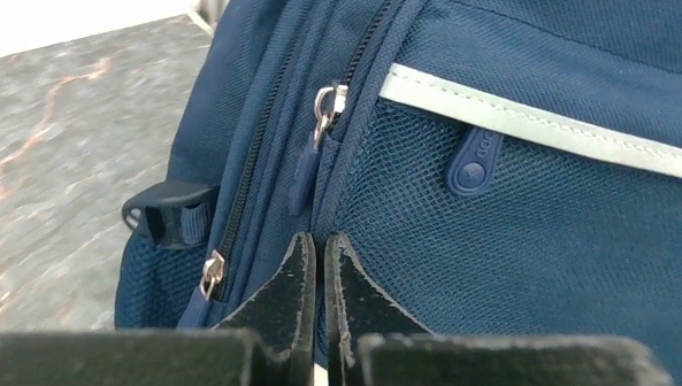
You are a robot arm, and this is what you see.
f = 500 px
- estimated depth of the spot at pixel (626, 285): 18.5 cm
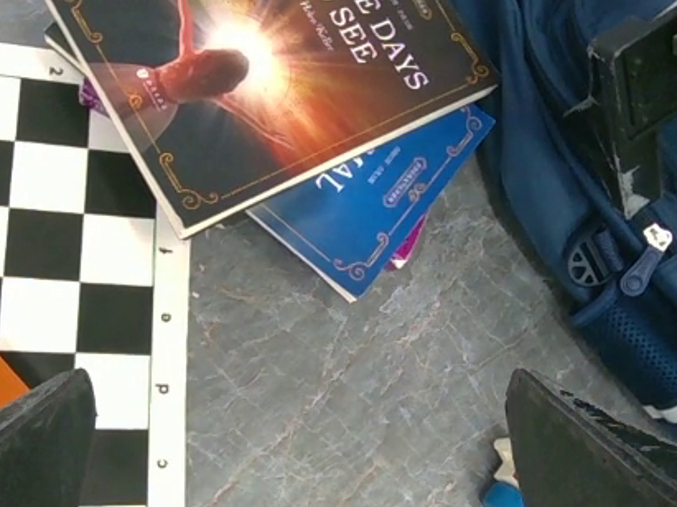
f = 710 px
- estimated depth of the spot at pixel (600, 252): 40.7 cm
